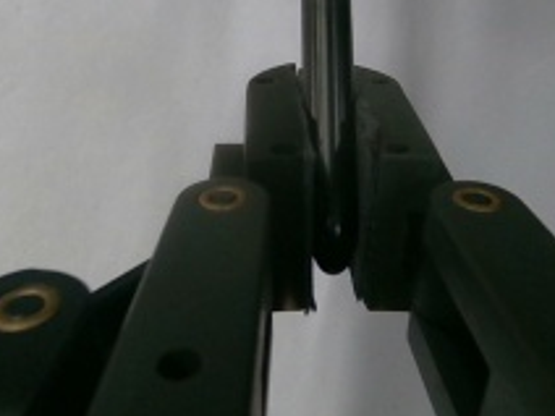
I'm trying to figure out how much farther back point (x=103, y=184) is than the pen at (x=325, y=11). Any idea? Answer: 5.8 cm
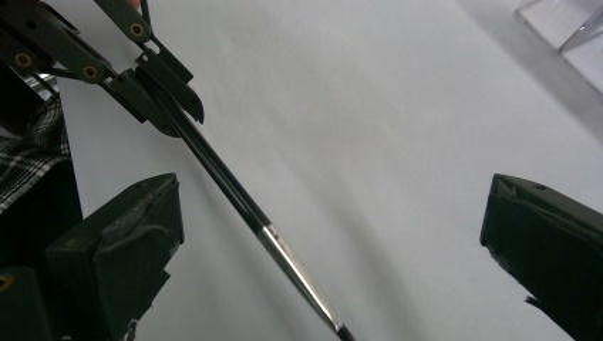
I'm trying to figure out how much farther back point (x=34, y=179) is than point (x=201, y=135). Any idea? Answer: 9.8 cm
